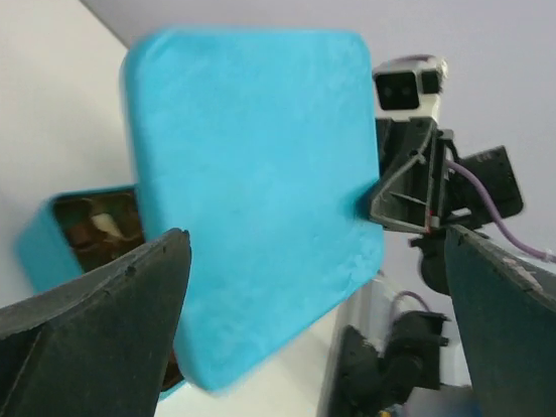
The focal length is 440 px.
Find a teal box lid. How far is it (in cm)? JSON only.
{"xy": [251, 100], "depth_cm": 22.9}
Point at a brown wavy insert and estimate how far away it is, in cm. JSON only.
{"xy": [100, 244], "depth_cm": 36.9}
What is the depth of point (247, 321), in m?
0.231
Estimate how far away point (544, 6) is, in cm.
61.3
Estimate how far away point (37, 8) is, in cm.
55.1
